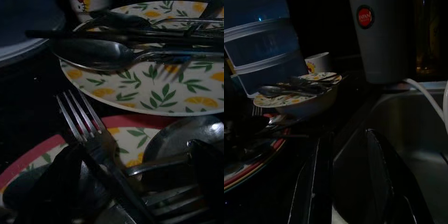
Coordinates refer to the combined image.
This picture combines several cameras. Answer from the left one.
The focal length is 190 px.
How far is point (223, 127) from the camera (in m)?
0.135
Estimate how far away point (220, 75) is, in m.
0.146
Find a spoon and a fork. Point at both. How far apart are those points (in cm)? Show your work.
Spoon: pixel (184, 140), depth: about 13.4 cm
Fork: pixel (84, 126), depth: about 15.3 cm
Offset across the image: about 7.6 cm
Depth offset = 15.3 - 13.4 = 1.9 cm
Total distance = sqrt(offset across the image^2 + depth offset^2) = sqrt(7.6^2 + 1.9^2) = 7.8 cm
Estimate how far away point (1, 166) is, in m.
0.159
